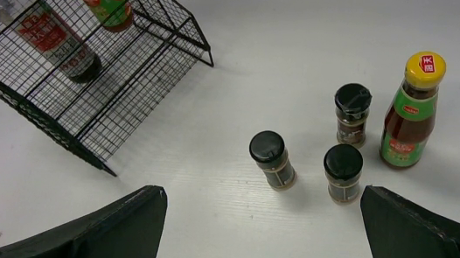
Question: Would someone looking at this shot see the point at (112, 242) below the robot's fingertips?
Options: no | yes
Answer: yes

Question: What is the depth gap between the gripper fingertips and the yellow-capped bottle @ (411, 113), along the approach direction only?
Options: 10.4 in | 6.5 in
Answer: 6.5 in

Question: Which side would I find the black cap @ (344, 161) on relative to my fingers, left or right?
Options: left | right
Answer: right

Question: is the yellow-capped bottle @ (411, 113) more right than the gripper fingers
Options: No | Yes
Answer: Yes

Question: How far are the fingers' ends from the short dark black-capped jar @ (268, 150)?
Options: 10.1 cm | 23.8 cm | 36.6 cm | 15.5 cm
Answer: 23.8 cm

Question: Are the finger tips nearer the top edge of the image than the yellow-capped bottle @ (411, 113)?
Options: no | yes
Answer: no

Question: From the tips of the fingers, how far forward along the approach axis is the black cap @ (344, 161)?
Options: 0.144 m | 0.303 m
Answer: 0.144 m

